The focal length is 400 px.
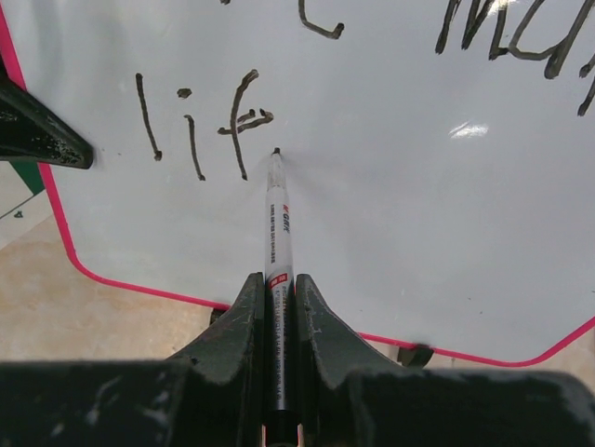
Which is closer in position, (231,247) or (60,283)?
(231,247)

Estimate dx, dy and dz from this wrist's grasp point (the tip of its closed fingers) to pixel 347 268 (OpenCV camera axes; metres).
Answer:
(0.035, 0.007, 0.103)

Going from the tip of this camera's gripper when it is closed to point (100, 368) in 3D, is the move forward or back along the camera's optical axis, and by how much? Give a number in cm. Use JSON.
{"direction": "back", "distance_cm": 11.5}

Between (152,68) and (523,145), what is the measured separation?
0.547 ft

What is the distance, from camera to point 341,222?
0.736 feet

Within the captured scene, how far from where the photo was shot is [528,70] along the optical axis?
0.156 metres

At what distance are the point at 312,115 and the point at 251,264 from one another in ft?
0.377

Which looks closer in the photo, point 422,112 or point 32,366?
point 32,366

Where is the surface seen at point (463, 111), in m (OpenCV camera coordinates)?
(0.070, -0.048, 0.170)

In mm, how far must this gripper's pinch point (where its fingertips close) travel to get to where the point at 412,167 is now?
89

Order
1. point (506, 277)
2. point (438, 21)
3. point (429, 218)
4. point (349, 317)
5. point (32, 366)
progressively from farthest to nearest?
point (349, 317) → point (506, 277) → point (429, 218) → point (438, 21) → point (32, 366)

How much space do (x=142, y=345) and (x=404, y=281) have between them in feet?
0.670

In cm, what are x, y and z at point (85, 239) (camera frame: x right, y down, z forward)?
(-13.8, 1.1, 25.9)

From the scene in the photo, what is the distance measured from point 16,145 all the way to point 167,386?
215 millimetres

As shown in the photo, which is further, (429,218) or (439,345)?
(439,345)

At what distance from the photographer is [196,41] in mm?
162

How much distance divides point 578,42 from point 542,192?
72mm

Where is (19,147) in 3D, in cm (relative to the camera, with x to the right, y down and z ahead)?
(-13.8, -3.8, 19.8)

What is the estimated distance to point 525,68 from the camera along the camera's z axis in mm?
155

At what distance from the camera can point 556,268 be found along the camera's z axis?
0.230m

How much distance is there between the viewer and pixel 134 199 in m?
0.231

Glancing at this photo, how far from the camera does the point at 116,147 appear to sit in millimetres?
205

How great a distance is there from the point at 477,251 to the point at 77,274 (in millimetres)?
283

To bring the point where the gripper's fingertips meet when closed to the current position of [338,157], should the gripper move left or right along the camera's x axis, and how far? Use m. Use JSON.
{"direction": "right", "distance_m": 0.024}

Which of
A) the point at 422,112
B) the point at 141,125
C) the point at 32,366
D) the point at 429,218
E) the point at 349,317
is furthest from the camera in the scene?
the point at 349,317

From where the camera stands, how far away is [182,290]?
286mm

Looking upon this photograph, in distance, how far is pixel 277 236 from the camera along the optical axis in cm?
15.2
